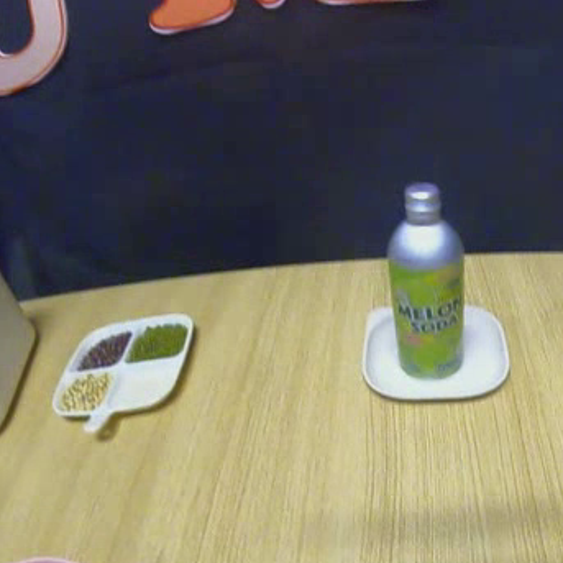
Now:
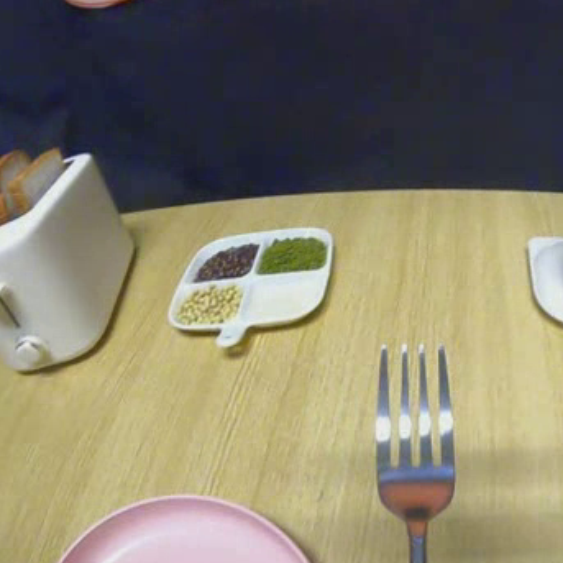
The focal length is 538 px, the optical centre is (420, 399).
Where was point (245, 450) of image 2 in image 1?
[104, 522]
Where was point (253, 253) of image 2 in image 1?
[127, 341]
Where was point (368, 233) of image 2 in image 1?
[229, 315]
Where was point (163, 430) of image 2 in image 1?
[45, 505]
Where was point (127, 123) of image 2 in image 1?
[35, 207]
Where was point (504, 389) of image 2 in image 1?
[323, 463]
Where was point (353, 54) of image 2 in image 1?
[217, 136]
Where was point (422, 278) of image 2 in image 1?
[269, 355]
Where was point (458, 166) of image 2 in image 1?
[325, 236]
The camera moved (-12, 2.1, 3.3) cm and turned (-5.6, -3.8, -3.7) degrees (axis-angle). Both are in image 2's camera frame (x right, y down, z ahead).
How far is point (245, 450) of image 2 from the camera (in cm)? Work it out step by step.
Match in image 1: (104, 522)
Lens distortion: too large to triangulate
Depth ~ 39.5 cm
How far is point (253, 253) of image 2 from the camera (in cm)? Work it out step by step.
Match in image 1: (127, 341)
Lens distortion: too large to triangulate
Depth ~ 55.5 cm
